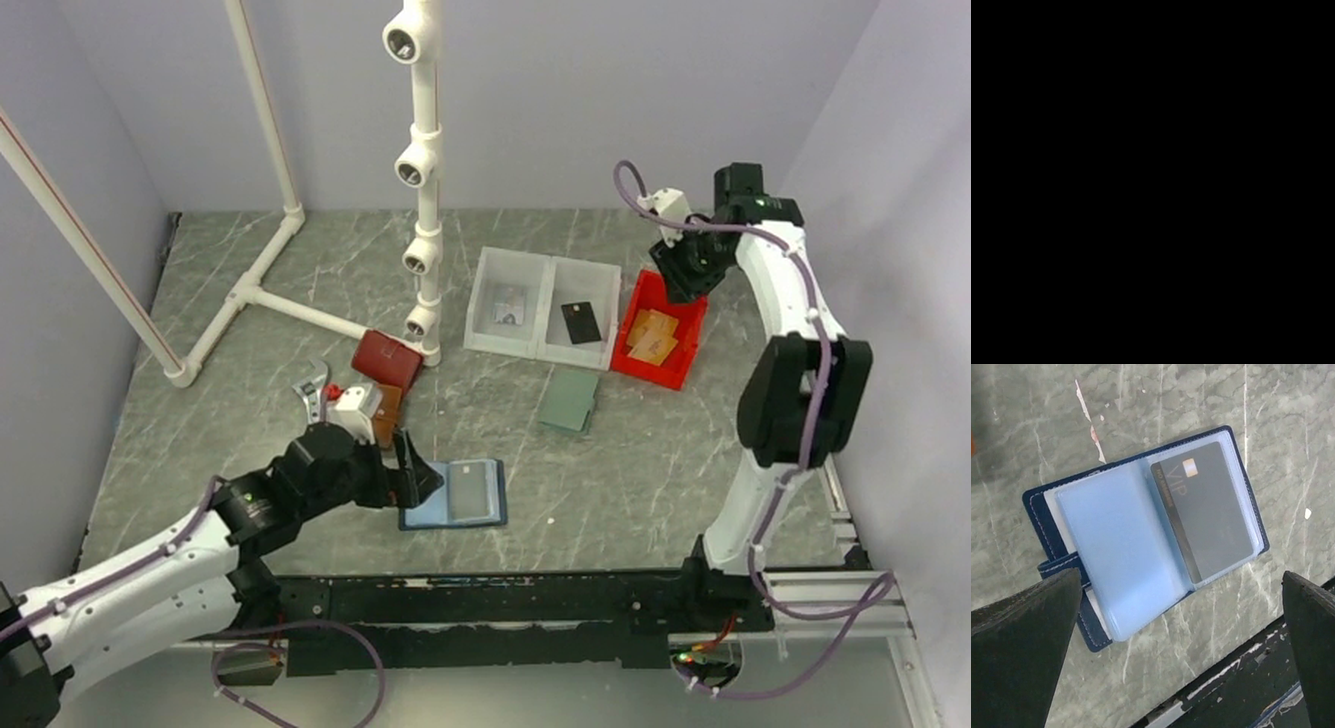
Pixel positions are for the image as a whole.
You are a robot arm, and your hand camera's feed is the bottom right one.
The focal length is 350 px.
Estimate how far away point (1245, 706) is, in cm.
28.6
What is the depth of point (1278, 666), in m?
0.307
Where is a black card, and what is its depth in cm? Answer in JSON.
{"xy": [1204, 519], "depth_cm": 23.9}
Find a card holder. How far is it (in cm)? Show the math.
Location: (1120, 543)
Endpoints: (1122, 460), (1171, 607)
Size in pixels = sqrt((1171 - 1122)**2 + (607 - 460)**2) = 155 px
Real size ~ 9.9 cm
Depth = focal length * real size / size in pixels = 350 * 9.9 / 155 = 22.4 cm
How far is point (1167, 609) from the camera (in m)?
0.236
